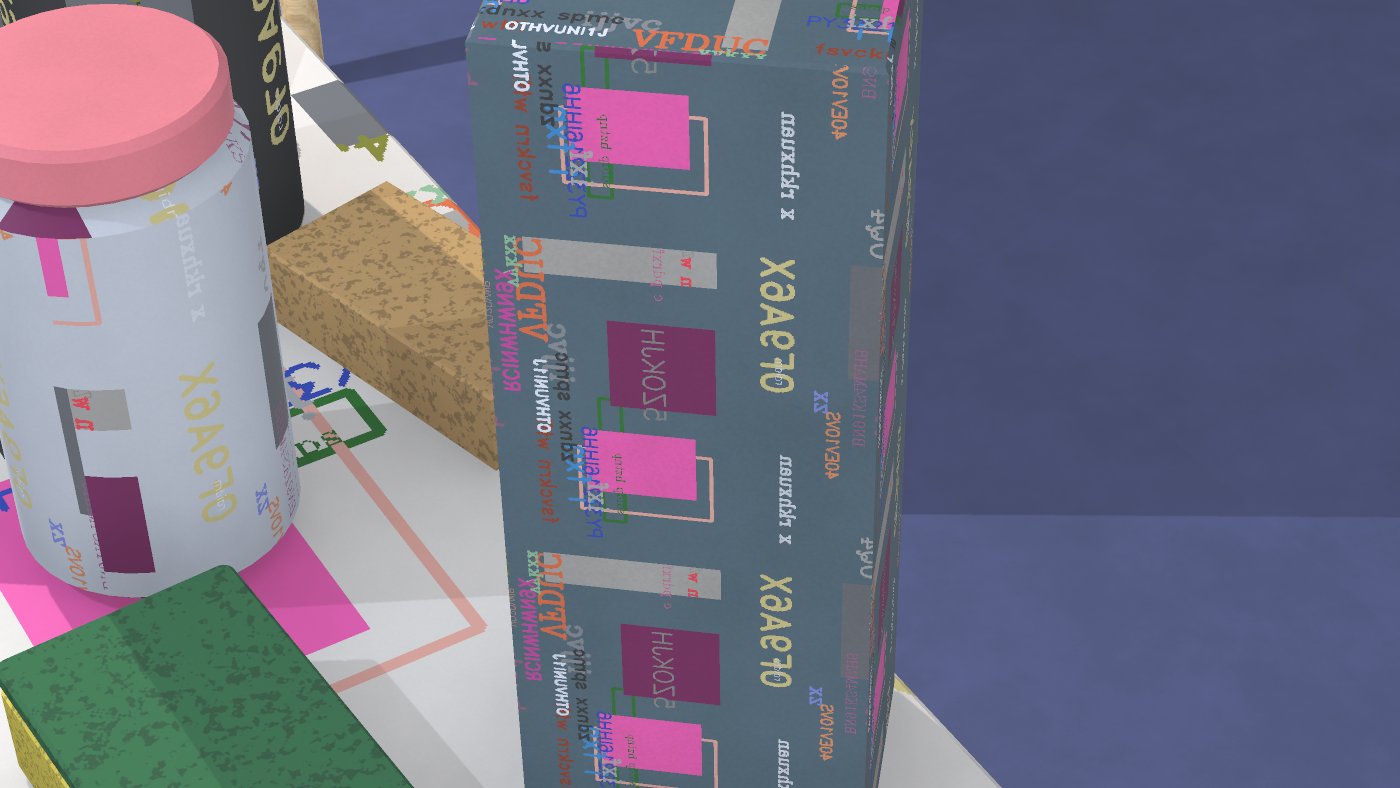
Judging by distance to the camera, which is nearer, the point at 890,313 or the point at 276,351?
the point at 890,313

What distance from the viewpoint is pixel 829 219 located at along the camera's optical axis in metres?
0.49

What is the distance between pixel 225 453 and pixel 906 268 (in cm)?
18.7

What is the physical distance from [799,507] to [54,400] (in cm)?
19.7

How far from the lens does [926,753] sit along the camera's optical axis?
0.64m

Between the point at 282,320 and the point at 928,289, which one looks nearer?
the point at 282,320

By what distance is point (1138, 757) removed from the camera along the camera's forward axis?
1.57 metres

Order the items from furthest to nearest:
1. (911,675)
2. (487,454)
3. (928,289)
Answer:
(928,289)
(911,675)
(487,454)

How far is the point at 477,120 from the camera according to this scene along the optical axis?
1.606 ft

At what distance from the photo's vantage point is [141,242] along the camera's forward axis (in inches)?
23.99

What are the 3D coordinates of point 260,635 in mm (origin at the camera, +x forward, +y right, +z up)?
(623, -99, -55)

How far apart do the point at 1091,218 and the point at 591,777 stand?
56.50 inches

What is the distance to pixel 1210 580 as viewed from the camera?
168.7cm

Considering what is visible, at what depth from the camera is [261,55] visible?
2.448 feet

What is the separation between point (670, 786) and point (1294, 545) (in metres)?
1.18

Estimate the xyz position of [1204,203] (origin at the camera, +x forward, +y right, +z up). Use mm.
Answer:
(1993, 364, 138)

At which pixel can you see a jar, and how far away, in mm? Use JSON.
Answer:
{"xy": [135, 305], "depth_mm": 619}

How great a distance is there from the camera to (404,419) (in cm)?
73.3
